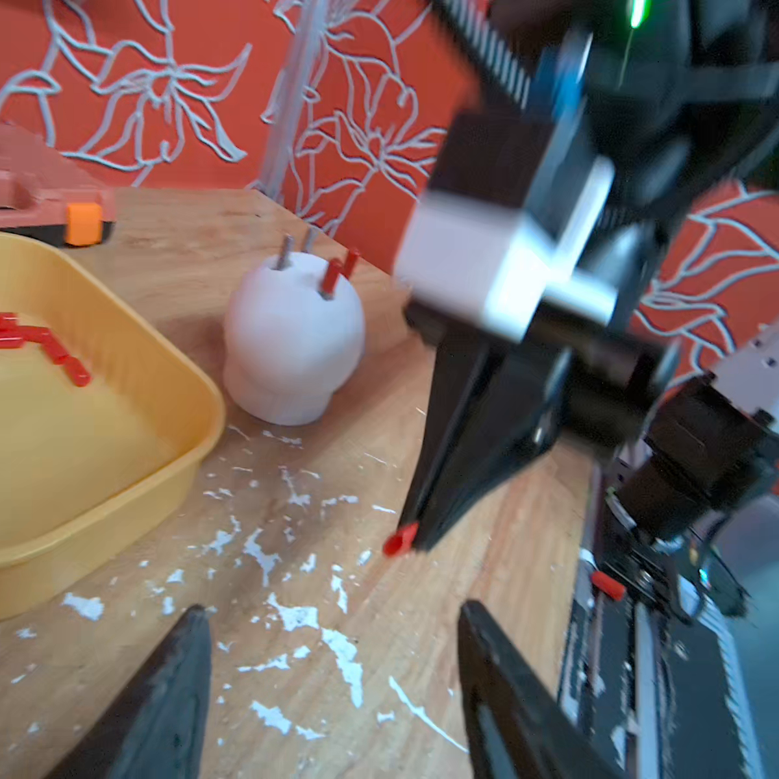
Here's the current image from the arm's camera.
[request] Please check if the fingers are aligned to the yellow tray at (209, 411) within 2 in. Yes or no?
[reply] No.
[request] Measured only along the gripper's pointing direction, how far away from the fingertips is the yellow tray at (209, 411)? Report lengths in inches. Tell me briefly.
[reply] Close to 6.7 in.
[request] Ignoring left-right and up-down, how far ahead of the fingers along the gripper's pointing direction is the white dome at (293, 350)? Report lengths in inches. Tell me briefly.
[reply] 9.0 in more.
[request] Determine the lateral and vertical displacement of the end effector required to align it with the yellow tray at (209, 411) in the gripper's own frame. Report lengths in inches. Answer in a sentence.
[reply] You'd move 2.9 in to the left and 2.0 in down.
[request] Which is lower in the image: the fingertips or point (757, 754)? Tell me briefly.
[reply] In the image, point (757, 754) appears lower than the fingertips.
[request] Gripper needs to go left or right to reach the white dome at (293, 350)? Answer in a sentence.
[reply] It's left for the white dome at (293, 350).
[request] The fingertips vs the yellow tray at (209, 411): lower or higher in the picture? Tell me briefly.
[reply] The fingertips are lower in the picture.
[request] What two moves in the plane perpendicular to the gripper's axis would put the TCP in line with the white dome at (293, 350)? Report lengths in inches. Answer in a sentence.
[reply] The sideways and vertical offset from the gripper's axis to the white dome at (293, 350) is 1.0 in to the left and 1.5 in down.
